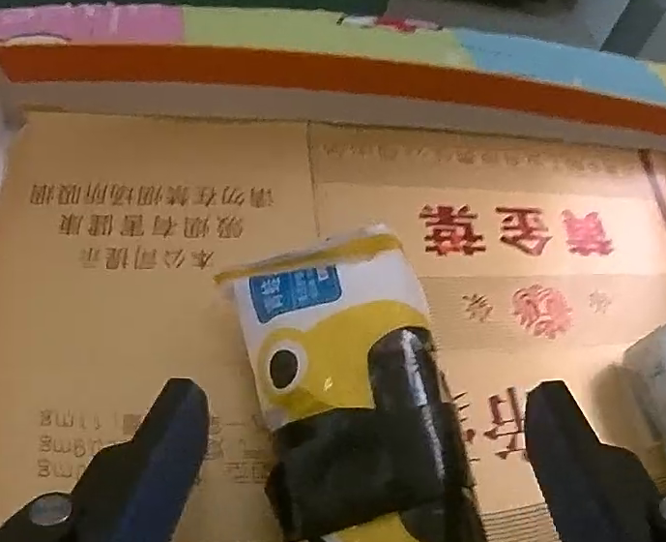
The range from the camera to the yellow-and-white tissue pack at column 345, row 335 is 0.131 metres.
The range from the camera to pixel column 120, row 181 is 0.177 metres.
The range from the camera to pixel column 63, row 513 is 0.076 metres.
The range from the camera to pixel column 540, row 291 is 0.189 metres.
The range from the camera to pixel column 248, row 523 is 0.134 metres.
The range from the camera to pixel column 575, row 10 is 1.977 metres.
